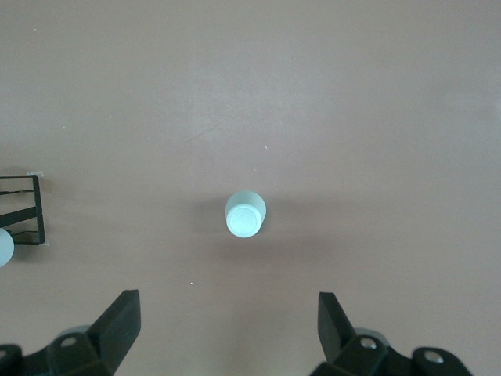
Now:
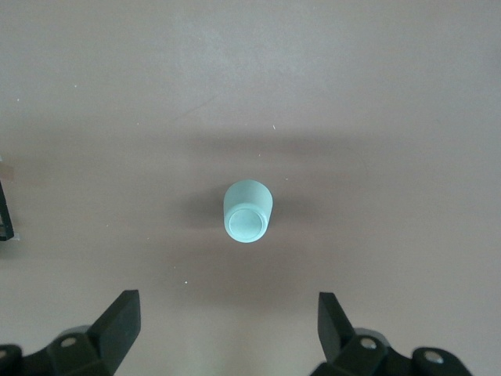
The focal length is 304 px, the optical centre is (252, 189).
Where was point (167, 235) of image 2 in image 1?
[177, 239]
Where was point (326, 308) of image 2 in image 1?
on the gripper
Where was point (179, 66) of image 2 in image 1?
[192, 101]
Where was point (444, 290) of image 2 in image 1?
[417, 288]
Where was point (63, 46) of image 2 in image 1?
[104, 87]
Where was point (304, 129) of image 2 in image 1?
[290, 149]
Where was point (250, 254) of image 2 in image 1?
[248, 256]
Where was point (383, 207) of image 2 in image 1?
[358, 212]
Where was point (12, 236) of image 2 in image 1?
[44, 241]
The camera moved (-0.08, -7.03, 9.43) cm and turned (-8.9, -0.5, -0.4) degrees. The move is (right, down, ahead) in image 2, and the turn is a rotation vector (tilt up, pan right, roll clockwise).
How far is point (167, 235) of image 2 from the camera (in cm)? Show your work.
In image 1: (177, 239)
Lens distortion: small
With the camera's turn undone = (177, 239) rotated by (8.9, 0.5, 0.4) degrees = (181, 191)
Shift in y = 191 - 235 = -44 px
Pixels from centre = 191 - 189 = 2 px
Depth = (focal length · move down - pixels from centre · move ahead) / shift = (304 · (-7.03) - 2 · 9.43) / (-44) = (-2137.12 - 18.86) / (-44) = -2155.98 / (-44) = 49.0 cm
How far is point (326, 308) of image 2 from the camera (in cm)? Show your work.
In image 1: it moves with the camera, so can't triangulate
Estimated depth ≈ 13.2 cm
